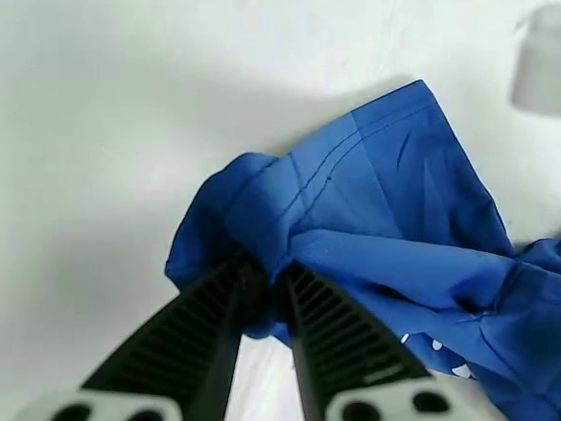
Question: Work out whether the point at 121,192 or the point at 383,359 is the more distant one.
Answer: The farther one is the point at 121,192.

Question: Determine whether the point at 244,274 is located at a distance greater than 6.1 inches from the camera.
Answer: Nope.

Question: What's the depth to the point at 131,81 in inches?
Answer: I'd say 12.4 inches.

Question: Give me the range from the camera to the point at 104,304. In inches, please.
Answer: Maybe 12.0 inches.

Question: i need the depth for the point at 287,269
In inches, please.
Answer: The camera is 5.0 inches from the point at 287,269.

